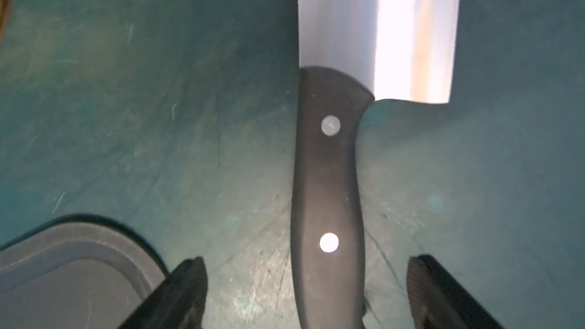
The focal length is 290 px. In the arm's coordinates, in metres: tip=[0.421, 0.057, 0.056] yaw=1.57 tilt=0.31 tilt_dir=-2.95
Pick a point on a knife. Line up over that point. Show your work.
Knife: pixel (327, 210)
Where the gripper would land: (314, 241)
Error right in the image ≈ 0.005 m
Error up in the image ≈ 0.013 m
Image right, in the arm's axes = (cos(yaw), sin(yaw)) = (cos(1.57), sin(1.57)) = (0.001, 1.000)
Image up, in the arm's axes = (-sin(yaw), cos(yaw)) = (-1.000, 0.001)
Move = error right × image right + error up × image up = 0.005 × (0.001, 1.000) + 0.013 × (-1.000, 0.001) = (-0.013, 0.005) m
New position = tip + move = (0.421, 0.057) + (-0.013, 0.005) = (0.408, 0.062) m
Distance to move = √((-0.013)² + 0.005²) = 0.014 m
Lined up before moving (within 0.02 m)? 0.014 < 0.02, so yes
